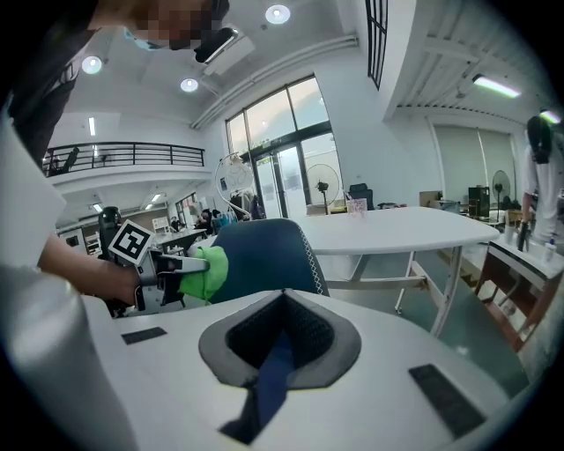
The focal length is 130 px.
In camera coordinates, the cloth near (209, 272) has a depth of 0.26 m.
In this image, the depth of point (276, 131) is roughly 3.58 m.
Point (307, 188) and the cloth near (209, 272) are 3.56 m apart.
